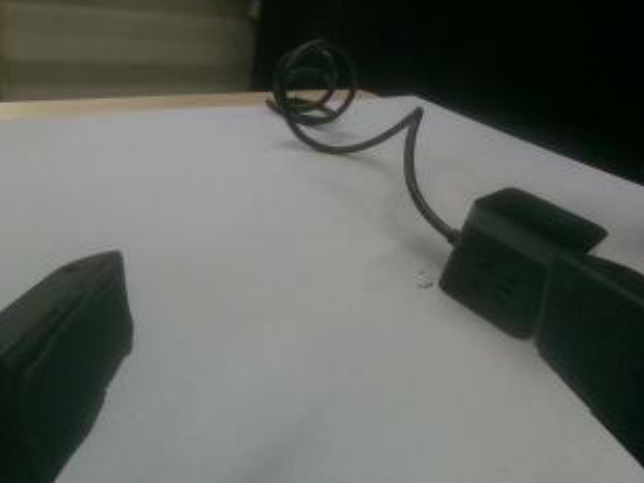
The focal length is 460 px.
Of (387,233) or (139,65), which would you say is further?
(139,65)

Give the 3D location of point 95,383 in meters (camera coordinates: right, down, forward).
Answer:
(-0.039, 0.024, 0.074)

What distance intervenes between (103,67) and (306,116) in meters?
1.134

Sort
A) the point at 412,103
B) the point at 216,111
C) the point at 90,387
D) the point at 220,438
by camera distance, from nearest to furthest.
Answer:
the point at 90,387, the point at 220,438, the point at 216,111, the point at 412,103

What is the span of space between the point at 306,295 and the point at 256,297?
0.028m

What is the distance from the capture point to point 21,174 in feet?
0.919

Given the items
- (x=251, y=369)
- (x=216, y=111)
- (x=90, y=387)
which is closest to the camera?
(x=90, y=387)

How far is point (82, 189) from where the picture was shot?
282 mm

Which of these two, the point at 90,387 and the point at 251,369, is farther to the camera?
the point at 251,369

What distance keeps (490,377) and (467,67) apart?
83.7 centimetres

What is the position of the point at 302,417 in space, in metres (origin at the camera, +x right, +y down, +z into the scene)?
(-0.008, 0.070, 0.181)

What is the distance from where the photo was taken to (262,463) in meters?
0.160

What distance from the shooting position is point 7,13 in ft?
3.675

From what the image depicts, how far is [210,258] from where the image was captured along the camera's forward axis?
10.00 inches

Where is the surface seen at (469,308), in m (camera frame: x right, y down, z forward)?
(0.084, 0.039, 0.268)

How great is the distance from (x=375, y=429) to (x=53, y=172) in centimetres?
26.0

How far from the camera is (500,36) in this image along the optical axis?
2.849 feet

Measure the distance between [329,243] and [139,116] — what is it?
0.237m

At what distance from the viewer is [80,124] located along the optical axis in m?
0.365

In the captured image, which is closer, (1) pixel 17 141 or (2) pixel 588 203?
(1) pixel 17 141

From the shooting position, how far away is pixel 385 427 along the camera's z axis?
0.186 metres

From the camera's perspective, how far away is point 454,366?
22.6 cm

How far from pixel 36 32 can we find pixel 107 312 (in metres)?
1.454
